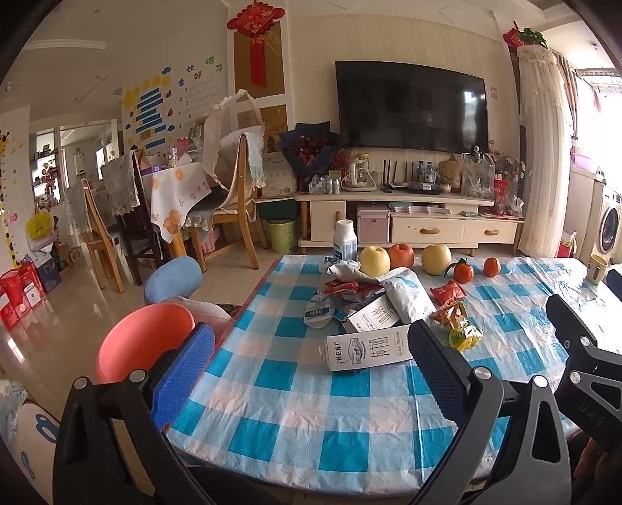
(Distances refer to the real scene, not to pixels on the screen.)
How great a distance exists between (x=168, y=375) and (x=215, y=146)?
1.424m

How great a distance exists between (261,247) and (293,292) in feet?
4.792

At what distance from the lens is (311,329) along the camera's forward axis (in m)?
0.422

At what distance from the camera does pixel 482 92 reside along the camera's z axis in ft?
3.929

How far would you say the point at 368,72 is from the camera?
4.350ft

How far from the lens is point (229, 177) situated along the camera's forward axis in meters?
1.429

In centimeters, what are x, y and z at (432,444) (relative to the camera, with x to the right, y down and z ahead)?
(14.6, 22.8, 19.7)

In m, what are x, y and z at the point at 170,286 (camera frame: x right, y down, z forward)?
(-0.440, 0.091, 0.645)

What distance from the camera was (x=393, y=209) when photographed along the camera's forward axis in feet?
5.081

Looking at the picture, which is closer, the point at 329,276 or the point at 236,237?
the point at 329,276

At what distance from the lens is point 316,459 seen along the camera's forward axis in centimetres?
20.4

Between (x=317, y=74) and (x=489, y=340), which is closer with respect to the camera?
(x=489, y=340)

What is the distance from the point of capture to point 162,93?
1.591 m

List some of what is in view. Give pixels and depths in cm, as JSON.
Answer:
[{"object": "white milk carton", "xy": [366, 348], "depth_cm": 31.8}, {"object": "blue checked table", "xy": [296, 408], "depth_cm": 27.4}, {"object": "white pouch bag", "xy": [404, 295], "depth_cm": 38.8}, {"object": "white bottle", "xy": [345, 241], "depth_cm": 54.4}, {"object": "pink bin", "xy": [144, 342], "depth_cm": 38.8}, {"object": "yellow-green snack bag", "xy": [462, 338], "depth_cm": 32.6}]

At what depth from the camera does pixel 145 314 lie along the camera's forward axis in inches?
15.62

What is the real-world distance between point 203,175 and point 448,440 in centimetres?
159.3

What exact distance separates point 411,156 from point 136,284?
236.5 centimetres

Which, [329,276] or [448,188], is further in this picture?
[448,188]
